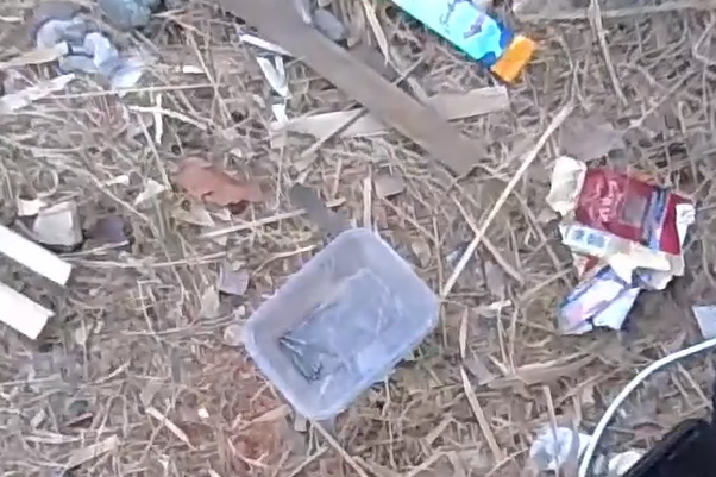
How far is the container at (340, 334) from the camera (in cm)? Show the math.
Opposite edges: (271, 384), (408, 263)
Real span ~ 11.8 cm
Span in pixels = sqrt((408 - 271)**2 + (384 - 263)**2) = 183 px
Focal length ~ 760 px
Distance from the camera = focal length * real span / span in pixels = 760 * 11.8 / 183 = 49.0 cm
